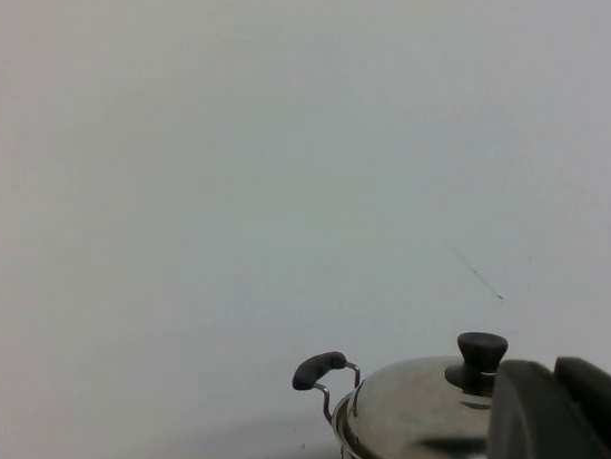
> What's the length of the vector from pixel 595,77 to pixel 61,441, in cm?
~67.4 cm
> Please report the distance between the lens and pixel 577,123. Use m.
Its depth is about 0.758 m.
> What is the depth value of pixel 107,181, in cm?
It's about 60.9 cm away.
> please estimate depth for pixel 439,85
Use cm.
Looks like 69.5 cm.
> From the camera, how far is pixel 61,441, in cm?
Pixel 61,441 sits about 64.5 cm away.
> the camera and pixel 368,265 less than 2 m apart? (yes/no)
Yes.
